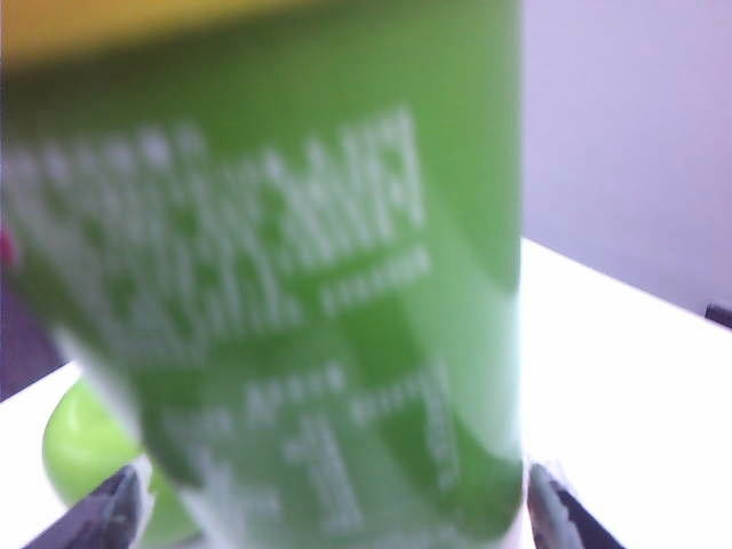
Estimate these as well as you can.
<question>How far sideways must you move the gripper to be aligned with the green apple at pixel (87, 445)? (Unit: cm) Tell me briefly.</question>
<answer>My estimate is 9.5 centimetres to the left.</answer>
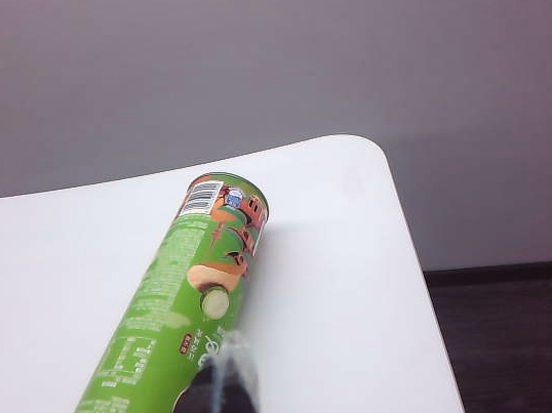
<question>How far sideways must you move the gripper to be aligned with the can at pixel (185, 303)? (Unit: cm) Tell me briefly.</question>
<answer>My estimate is 3.6 centimetres to the left.</answer>
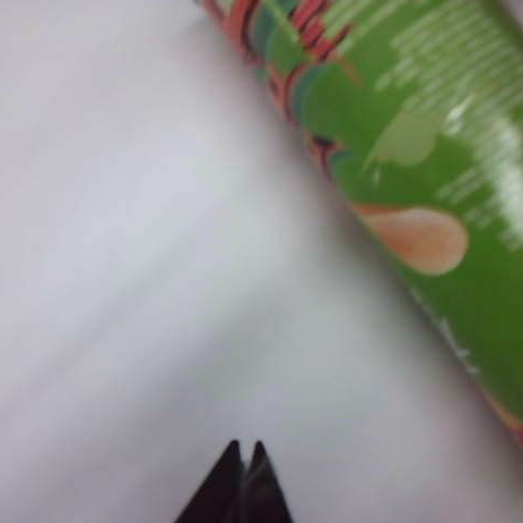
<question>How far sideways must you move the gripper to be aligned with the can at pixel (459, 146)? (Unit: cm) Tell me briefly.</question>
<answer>My estimate is 4.4 centimetres to the right.</answer>
